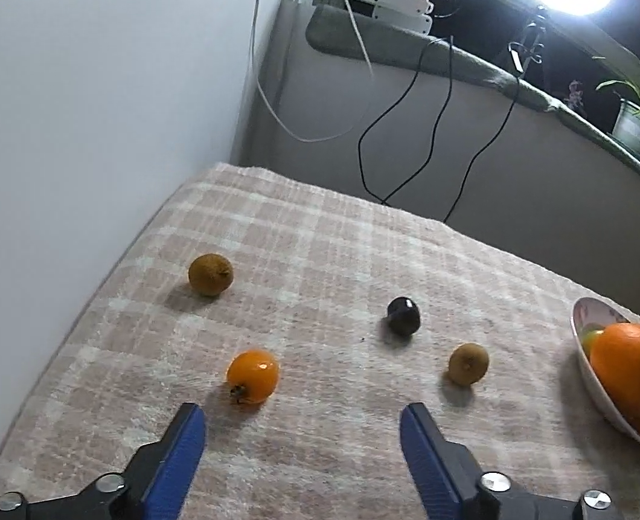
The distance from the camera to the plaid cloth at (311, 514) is 0.130 meters.
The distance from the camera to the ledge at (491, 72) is 0.505 meters.
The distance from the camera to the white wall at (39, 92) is 0.117 meters.
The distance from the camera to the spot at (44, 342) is 0.161 meters.
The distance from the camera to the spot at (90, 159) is 0.179 meters.
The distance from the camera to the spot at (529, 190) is 0.612 meters.
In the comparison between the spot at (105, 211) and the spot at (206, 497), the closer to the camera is the spot at (206, 497).
